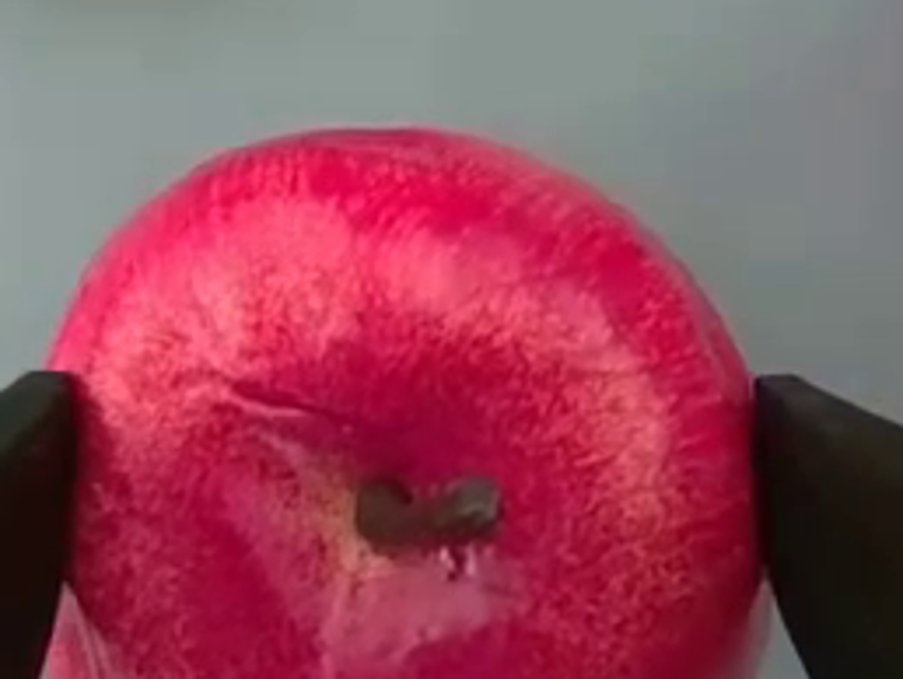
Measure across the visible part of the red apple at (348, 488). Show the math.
Physical span ≈ 5.8 cm
Edge pixels: (82, 488), (750, 488)
Span in pixels = 750 - 82 = 668 px
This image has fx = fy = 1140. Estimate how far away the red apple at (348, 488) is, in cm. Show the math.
Depth = focal length · physical span / span in pixels = 1140 · 5.8 / 668 = 9.9 cm
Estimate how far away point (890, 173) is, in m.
0.160
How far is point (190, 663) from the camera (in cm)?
9.7
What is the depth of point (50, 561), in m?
0.095
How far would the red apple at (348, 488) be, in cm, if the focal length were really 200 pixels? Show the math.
Depth = focal length · physical span / span in pixels = 200 · 5.8 / 668 = 1.7 cm
